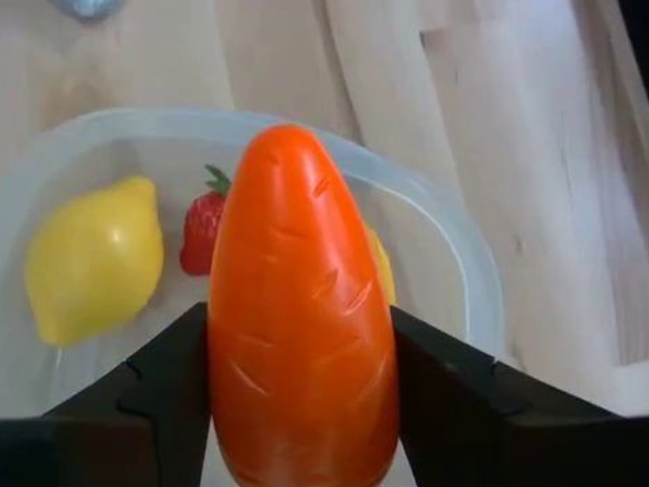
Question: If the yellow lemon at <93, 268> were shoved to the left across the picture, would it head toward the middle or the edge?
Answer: the edge

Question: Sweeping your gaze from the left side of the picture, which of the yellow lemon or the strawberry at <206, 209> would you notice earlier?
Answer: the yellow lemon

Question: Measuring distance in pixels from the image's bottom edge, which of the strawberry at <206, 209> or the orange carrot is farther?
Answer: the strawberry

